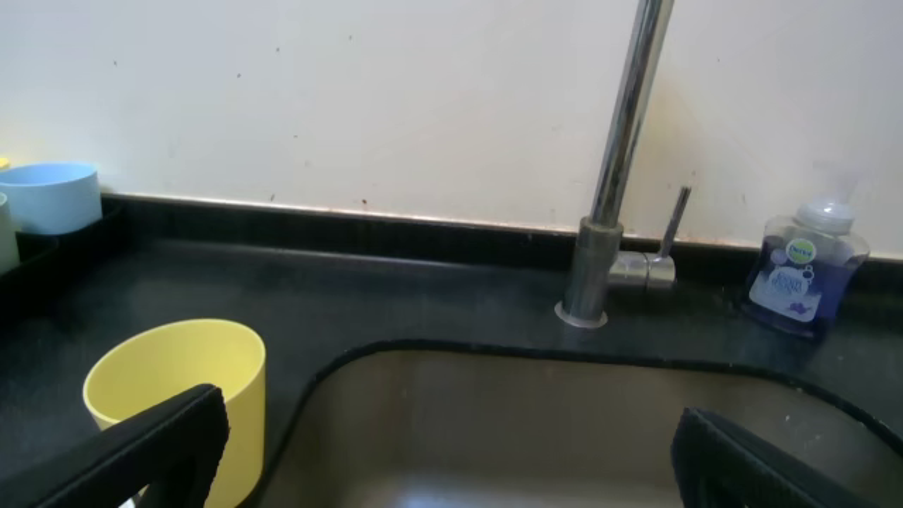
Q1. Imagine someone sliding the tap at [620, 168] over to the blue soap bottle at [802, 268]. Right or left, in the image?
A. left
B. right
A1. B

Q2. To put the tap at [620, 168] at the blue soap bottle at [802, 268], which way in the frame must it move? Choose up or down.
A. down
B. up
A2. A

